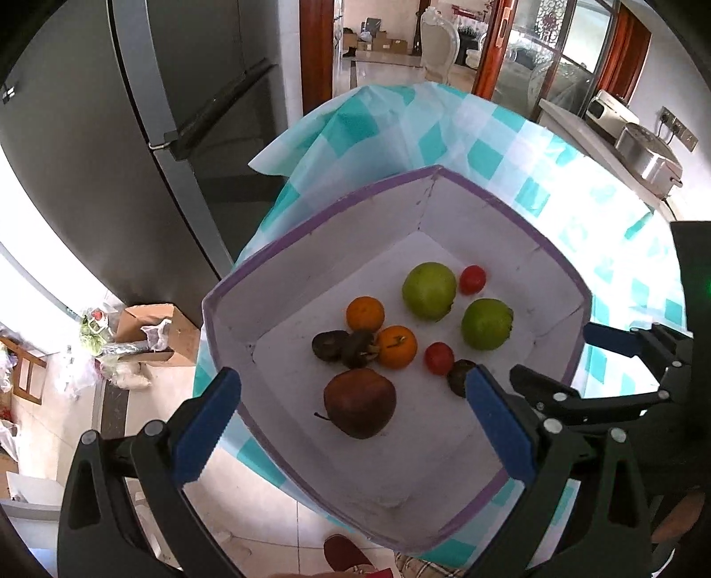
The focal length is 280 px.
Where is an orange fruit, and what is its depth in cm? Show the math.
Location: (396, 342)
Opposite edges: (395, 325), (399, 368)
Span in the image = √((399 - 395)² + (368 - 325)²) = 43 px
Real span ≈ 4.3 cm
Distance = focal length × real span / span in the image = 280 × 4.3 / 43 = 28.0 cm
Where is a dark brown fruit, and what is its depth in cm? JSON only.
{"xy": [359, 398], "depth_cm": 20.9}
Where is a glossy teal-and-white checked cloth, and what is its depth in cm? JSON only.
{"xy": [369, 135], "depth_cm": 24.7}
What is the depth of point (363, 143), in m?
0.251
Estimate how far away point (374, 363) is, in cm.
27.7
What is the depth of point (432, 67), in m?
1.540
